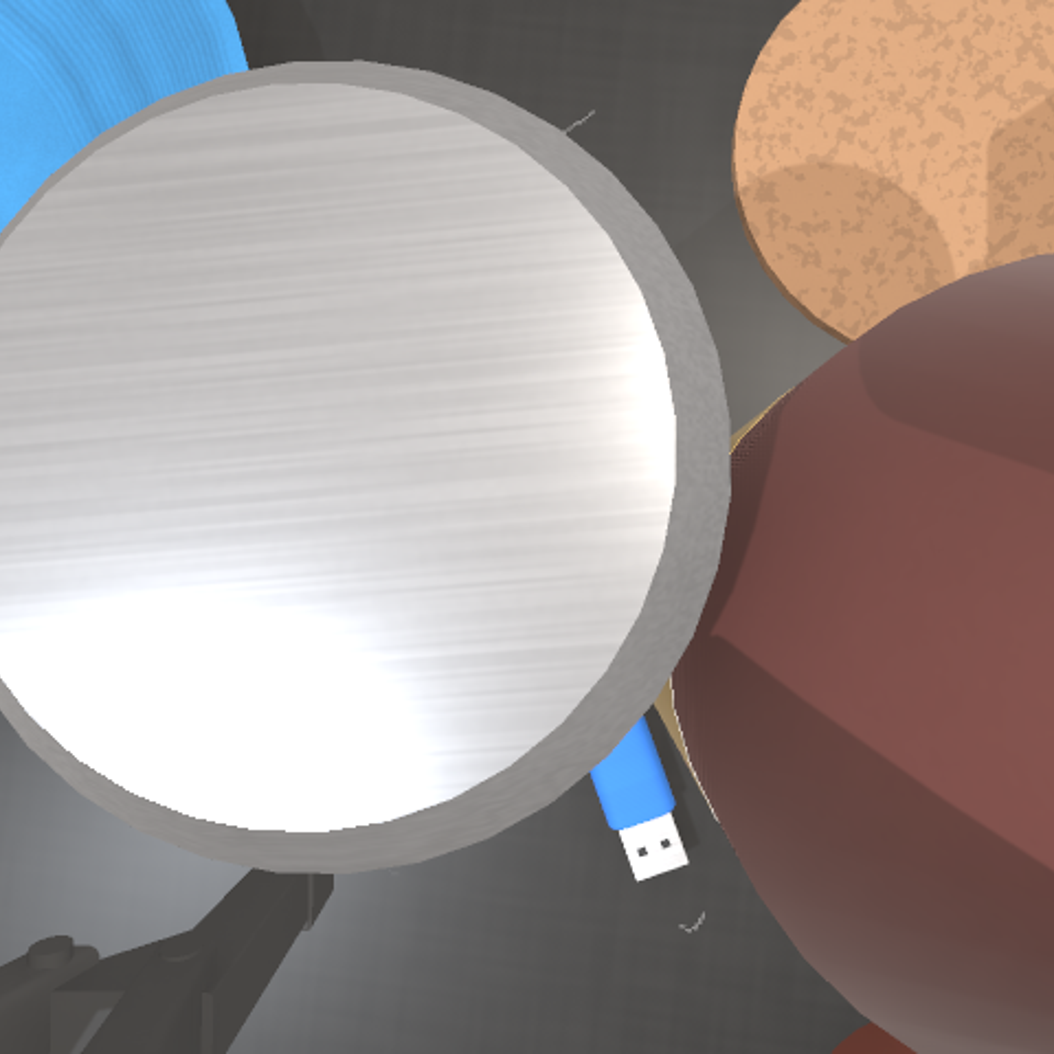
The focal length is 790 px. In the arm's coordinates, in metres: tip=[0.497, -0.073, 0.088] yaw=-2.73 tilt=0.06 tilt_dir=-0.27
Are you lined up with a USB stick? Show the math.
USB stick: pixel (640, 804)
Spot straight below the gripper: (591, 792)
Gap right in the image ≈ 0.011 m
Gap up in the image ≈ 0.001 m
Image right, in the arm's axes = (cos(yaw), sin(yaw)) = (cos(-2.73), sin(-2.73)) = (-0.916, -0.400)
Image up, in the arm's axes = (-sin(yaw), cos(yaw)) = (0.400, -0.916)
Move = gap right × image right + gap up × image up = 0.011 × (-0.916, -0.400) + 0.001 × (0.400, -0.916) = (-0.010, -0.005) m
New position = tip + move = (0.497, -0.073) + (-0.010, -0.005) = (0.487, -0.078) m
Distance to move = √((-0.010)² + (-0.005)²) = 0.011 m
Lined up (within 0.02 m)? 0.011 < 0.02, so yes
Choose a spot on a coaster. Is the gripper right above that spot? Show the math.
Coaster: pixel (945, 146)
Spot straight below the gripper: (591, 792)
Gap right in the image ≈ 0.078 m
Gap up in the image ≈ 0.146 m
Image right, in the arm's axes = (cos(yaw), sin(yaw)) = (cos(-2.73), sin(-2.73)) = (-0.916, -0.400)
Image up, in the arm's axes = (-sin(yaw), cos(yaw)) = (0.400, -0.916)
Move = gap right × image right + gap up × image up = 0.078 × (-0.916, -0.400) + 0.146 × (0.400, -0.916) = (-0.013, -0.165) m
New position = tip + move = (0.497, -0.073) + (-0.013, -0.165) = (0.484, -0.238) m
Distance to move = √((-0.013)² + (-0.165)²) = 0.166 m
Lined up (within 0.02 m)? 0.166 ≥ 0.02, so no
